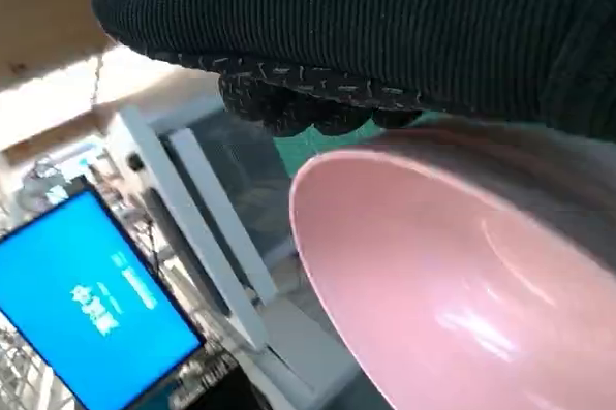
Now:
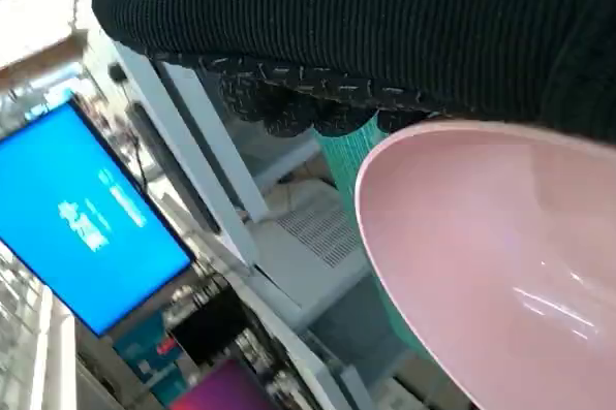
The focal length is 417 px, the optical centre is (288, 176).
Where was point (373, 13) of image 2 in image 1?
on the gripper
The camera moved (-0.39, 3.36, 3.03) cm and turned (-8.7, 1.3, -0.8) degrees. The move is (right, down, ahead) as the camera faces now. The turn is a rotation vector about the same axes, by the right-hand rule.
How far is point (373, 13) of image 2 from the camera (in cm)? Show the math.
Match in image 1: it moves with the camera, so can't triangulate
Depth ≈ 5.7 cm
